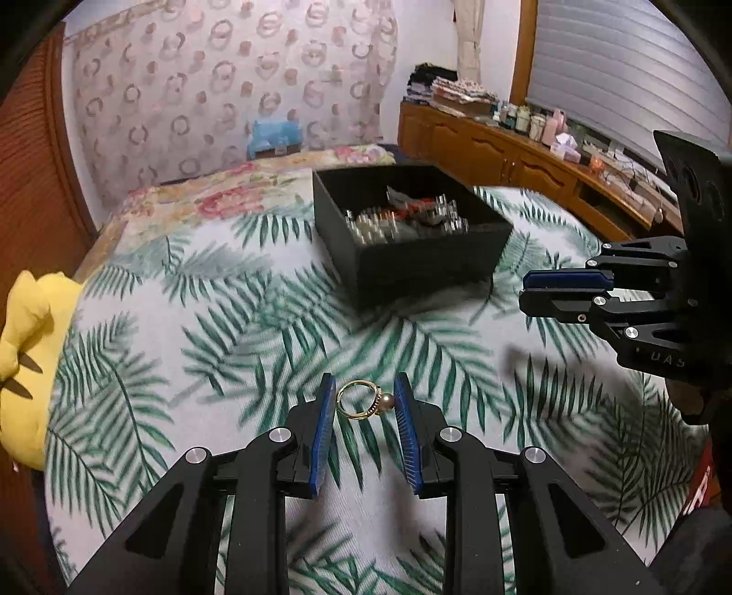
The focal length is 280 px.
Hey, which is nearer the camera, pixel <288, 492> or the leaf-print cloth at pixel <191, 329>? Pixel <288, 492> is nearer the lens.
Hey, which is nearer the camera, pixel <573, 190> or pixel <234, 317>? Pixel <234, 317> is nearer the lens.
Hey, which is nearer the camera, pixel <387, 389> or pixel <359, 491>? Pixel <359, 491> is nearer the lens.
Hey, which is nearer the camera, pixel <190, 360> or pixel <149, 198>? Pixel <190, 360> is nearer the lens.
